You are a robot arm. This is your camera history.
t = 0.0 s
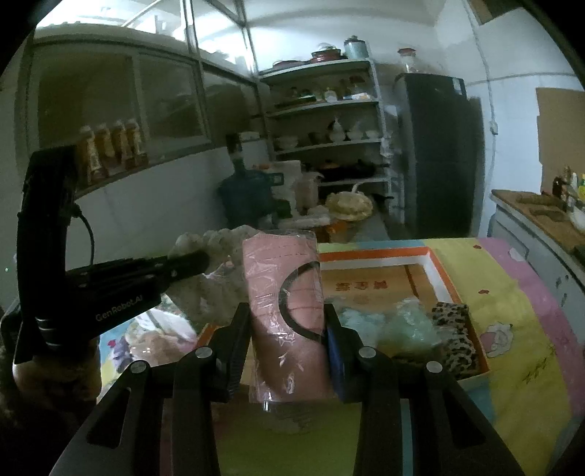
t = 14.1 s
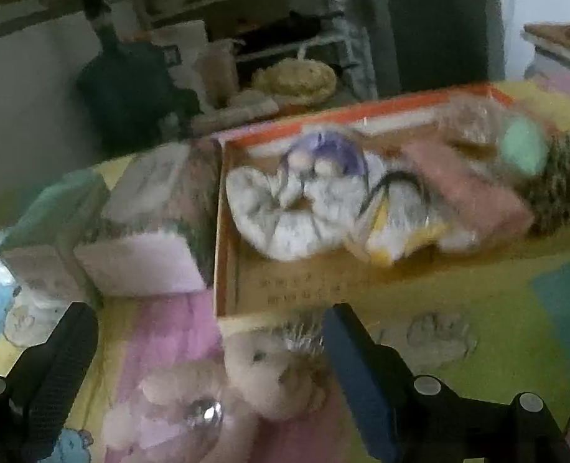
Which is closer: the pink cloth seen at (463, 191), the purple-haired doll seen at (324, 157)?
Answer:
pink cloth
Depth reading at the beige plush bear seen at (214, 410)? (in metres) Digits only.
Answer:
0.15
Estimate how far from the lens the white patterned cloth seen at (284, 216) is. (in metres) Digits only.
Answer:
0.27
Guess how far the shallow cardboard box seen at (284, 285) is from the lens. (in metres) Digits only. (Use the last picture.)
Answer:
0.24
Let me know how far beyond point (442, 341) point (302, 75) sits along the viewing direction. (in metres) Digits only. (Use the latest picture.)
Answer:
1.01
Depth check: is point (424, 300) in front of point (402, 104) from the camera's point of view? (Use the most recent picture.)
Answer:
yes
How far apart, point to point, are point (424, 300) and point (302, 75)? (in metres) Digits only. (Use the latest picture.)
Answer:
1.15
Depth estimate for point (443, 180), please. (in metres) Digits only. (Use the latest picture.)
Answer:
0.22
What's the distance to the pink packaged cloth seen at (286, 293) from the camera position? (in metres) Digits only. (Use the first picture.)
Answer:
0.11
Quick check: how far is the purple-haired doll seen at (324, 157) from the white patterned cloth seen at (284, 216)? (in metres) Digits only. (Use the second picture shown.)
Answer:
0.05
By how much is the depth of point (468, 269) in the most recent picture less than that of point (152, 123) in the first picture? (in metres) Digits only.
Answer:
0.54
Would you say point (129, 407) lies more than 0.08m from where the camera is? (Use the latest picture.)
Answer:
yes
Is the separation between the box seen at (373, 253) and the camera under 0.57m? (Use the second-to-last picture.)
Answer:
yes
